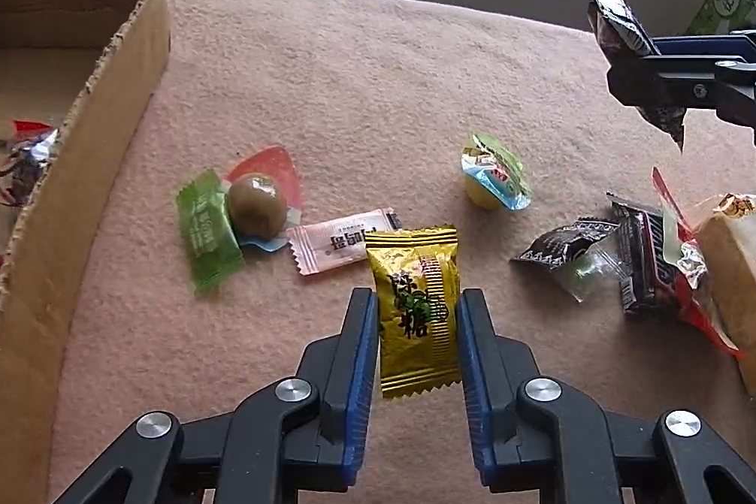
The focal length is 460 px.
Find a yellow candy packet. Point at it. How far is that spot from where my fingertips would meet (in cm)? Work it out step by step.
Where the fingertips would meet: at (417, 304), depth ≈ 13.1 cm
Yellow candy packet: at (415, 265), depth ≈ 12.4 cm
Ahead = object depth - fingertip depth = 12.4 - 13.1 = -0.7 cm
Right of the fingertips ≈ 0.0 cm
Down from the fingertips ≈ -1.3 cm
Distance = √(ahead² + right² + down²) = √((-0.7)² + 0.0² + (-1.3)²) = 1.5 cm
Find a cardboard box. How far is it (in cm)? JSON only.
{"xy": [60, 37], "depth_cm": 20.4}
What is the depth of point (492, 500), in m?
0.135
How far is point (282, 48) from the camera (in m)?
0.249
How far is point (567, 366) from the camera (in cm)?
17.5
